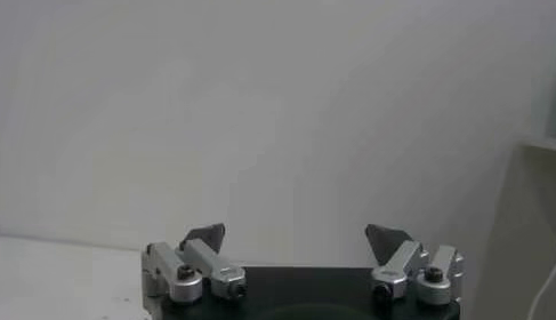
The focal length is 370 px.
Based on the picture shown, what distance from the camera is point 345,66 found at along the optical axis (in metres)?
0.608

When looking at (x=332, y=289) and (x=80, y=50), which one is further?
(x=80, y=50)

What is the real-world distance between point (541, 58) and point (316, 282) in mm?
656

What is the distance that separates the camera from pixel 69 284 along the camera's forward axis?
52.8cm

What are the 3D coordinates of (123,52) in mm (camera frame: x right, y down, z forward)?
(-253, -177, 604)

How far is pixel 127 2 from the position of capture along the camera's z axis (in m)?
0.592

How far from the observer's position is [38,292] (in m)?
0.500

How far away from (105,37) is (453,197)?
2.114ft

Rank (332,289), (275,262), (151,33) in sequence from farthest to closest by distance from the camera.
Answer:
1. (275,262)
2. (151,33)
3. (332,289)

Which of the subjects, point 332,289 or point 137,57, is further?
point 137,57

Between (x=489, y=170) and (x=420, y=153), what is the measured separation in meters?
0.124

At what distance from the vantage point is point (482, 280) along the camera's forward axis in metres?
0.674

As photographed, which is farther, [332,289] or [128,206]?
[128,206]

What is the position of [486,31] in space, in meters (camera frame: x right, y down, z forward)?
(0.344, -0.211, 0.600)

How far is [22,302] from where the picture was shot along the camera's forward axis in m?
0.474

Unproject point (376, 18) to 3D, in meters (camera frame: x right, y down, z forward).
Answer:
(0.160, -0.229, 0.596)

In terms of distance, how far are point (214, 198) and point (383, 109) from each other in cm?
32.3

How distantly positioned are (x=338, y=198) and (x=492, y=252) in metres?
0.294

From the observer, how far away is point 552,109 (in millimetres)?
623

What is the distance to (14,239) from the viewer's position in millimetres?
641

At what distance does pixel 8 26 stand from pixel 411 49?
660 mm

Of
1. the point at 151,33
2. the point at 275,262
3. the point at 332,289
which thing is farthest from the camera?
the point at 275,262

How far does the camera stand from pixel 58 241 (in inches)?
25.60
